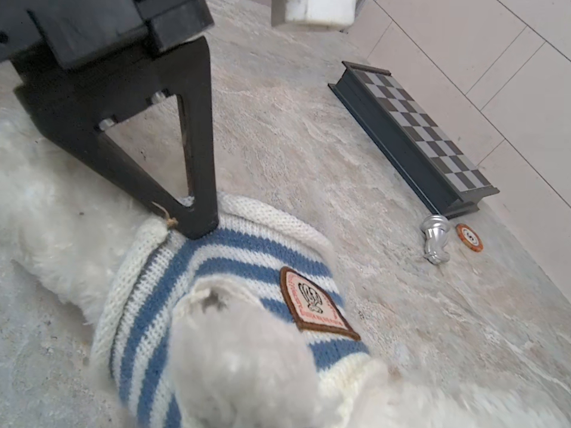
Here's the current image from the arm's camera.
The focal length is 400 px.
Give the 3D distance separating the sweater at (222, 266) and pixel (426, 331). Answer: 25.2 cm.
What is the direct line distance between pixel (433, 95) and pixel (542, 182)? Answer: 22.4 cm.
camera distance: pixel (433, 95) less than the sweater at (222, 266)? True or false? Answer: False.
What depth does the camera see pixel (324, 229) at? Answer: 37.2 cm.
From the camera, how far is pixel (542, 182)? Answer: 59.7 cm.
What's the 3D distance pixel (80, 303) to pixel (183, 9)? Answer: 12.8 cm.
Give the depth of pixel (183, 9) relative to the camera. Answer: 12.0 cm.
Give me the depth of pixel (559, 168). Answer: 58.1 cm.
